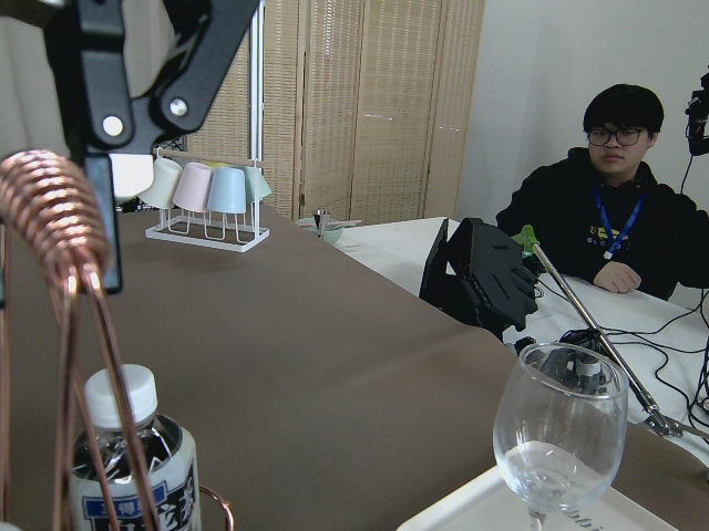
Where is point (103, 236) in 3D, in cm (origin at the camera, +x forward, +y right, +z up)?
(11.1, -5.5, 0.6)

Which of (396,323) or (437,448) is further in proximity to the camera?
(396,323)

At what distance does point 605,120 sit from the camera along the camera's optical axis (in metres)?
1.417

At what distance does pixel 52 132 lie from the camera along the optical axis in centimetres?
160.6

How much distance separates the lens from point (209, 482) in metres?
0.463

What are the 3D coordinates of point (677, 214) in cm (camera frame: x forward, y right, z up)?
(142.4, 89.6, 13.9)

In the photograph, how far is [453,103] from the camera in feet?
7.995

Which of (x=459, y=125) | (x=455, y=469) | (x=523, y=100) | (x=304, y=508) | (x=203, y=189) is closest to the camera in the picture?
(x=304, y=508)

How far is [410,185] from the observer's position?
241.4cm

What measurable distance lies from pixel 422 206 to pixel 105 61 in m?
2.404

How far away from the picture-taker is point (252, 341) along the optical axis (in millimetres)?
705

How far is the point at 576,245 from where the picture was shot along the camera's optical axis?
4.549 feet

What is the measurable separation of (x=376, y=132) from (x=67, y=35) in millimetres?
2146

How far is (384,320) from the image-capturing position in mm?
790

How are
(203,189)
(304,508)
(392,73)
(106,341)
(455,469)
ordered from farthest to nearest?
(392,73) → (203,189) → (455,469) → (304,508) → (106,341)

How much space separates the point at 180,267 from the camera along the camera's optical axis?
3.072 ft

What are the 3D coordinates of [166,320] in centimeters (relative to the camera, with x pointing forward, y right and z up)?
(74.3, -27.4, -8.2)

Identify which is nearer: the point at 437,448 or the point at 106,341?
the point at 106,341

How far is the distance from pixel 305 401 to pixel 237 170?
552 millimetres

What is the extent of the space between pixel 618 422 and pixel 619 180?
1.368 m

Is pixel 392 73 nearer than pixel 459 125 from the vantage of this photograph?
Yes

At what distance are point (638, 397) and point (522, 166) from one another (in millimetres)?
2340

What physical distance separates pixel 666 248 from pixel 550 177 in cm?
37.3
